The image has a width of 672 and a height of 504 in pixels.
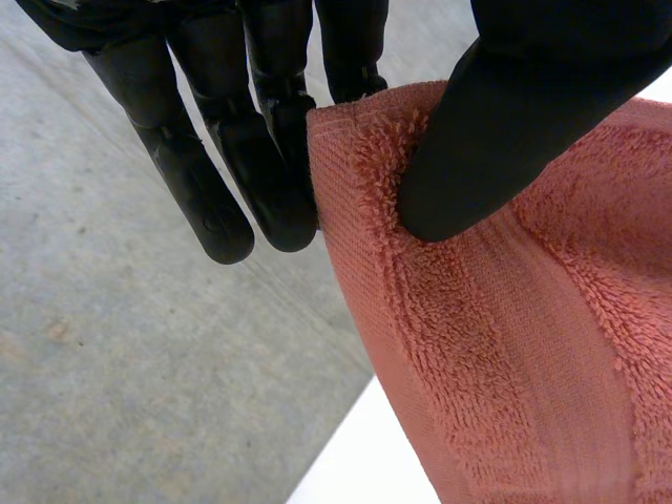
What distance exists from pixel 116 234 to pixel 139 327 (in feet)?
0.46

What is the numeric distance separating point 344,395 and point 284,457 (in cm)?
13.3

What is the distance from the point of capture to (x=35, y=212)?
569mm

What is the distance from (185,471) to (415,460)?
333 millimetres

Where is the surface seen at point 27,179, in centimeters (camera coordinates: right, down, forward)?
(-43.4, -10.8, 57.3)

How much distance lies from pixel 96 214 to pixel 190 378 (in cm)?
27.6

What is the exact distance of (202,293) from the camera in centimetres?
62.9

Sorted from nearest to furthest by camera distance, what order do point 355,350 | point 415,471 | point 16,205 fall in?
point 415,471 < point 16,205 < point 355,350

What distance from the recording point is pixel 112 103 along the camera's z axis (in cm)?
63.5

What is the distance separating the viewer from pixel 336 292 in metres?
0.71

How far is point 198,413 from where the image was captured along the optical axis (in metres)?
0.60

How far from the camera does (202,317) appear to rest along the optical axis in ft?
2.04

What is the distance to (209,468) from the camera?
58.7 cm

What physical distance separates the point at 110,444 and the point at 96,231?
296 mm

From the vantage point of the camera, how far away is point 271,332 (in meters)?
0.66

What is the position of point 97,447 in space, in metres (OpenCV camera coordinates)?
(-0.319, 0.256, 0.544)

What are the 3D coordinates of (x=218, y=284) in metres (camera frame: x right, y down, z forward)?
(-0.184, 0.044, 0.641)

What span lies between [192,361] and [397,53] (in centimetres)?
71.9

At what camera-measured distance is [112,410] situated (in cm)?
55.8

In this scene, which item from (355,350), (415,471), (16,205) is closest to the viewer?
(415,471)

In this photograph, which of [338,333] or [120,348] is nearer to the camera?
[120,348]

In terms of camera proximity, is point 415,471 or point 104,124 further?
point 104,124
